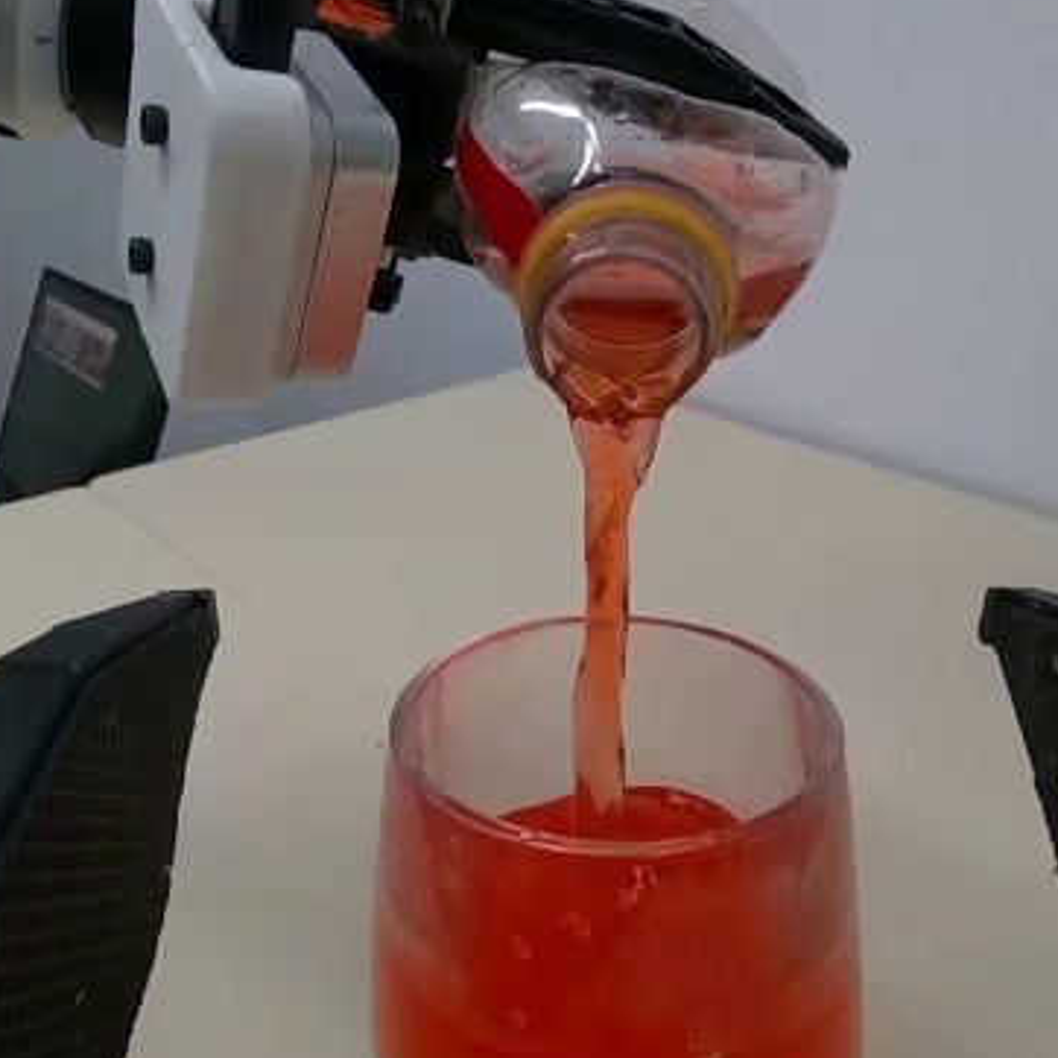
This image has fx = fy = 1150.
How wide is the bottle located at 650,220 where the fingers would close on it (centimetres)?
roughly 5.7 cm
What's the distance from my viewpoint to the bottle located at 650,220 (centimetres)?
roughly 16.9 cm
